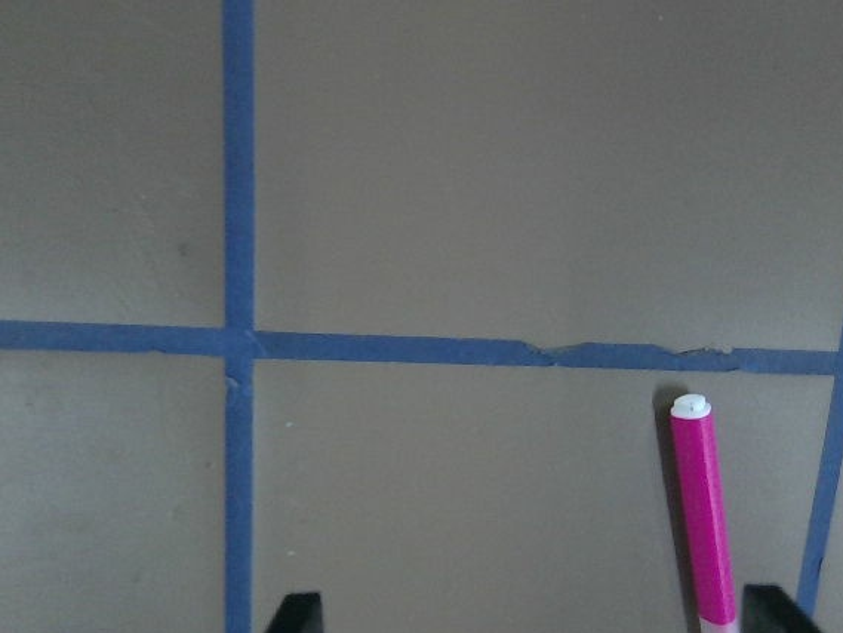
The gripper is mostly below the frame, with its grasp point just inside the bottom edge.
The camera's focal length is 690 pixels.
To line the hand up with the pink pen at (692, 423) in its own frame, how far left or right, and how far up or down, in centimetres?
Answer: 7.0cm to the right and 2.4cm up
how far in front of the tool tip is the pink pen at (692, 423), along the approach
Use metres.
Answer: 0.104m
